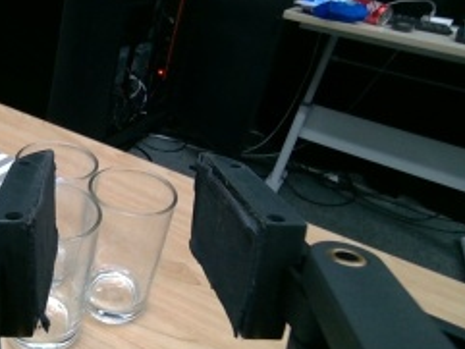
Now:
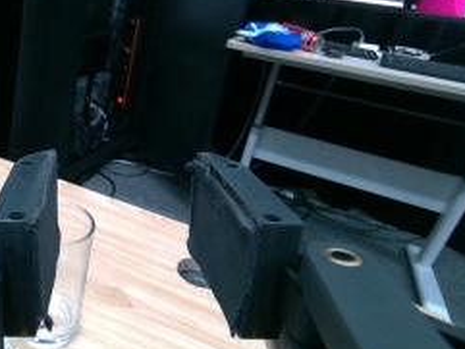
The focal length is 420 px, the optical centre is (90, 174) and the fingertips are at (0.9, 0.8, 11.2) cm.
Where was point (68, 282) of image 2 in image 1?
[133, 256]
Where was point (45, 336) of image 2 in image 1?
[110, 311]
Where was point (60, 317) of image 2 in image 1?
[128, 292]
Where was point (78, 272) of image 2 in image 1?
[147, 247]
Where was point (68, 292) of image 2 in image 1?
[134, 266]
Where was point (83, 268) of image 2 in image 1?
[156, 243]
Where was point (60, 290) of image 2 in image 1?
[126, 265]
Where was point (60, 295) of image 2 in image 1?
[127, 270]
